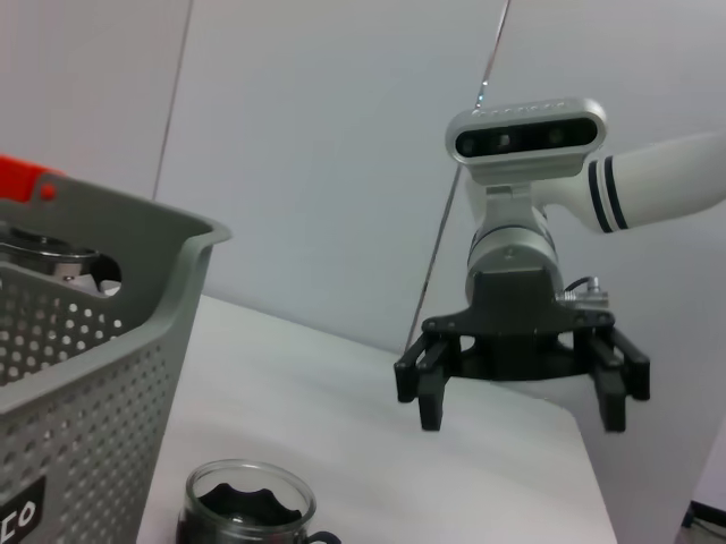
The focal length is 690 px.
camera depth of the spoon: No spoon visible.
range to the teacup: 0.42 m.
